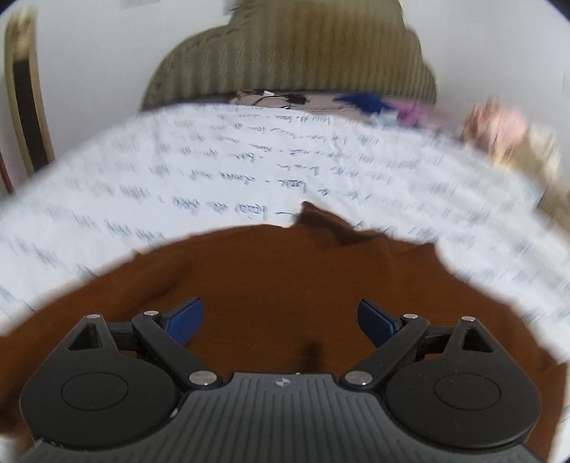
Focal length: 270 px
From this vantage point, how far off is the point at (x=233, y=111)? Measured from the camera, the point at (x=233, y=111) is 22.2 inches away.
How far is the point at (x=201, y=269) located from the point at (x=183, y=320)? distance from the point at (x=201, y=269) to the point at (x=183, y=320) is roughly 4.9 inches
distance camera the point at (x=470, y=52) The distance from the camera to the point at (x=470, y=52) is 49.4 inches.
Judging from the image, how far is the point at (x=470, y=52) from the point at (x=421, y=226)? Going straight from the point at (x=470, y=52) to the point at (x=421, y=226) covers 83.8 inches.
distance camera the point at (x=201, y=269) The depth of the point at (x=201, y=269) is 8.7 inches.
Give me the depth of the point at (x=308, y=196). The point at (x=308, y=196) sits 13.2 inches from the camera.
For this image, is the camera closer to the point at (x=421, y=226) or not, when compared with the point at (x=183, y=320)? No.
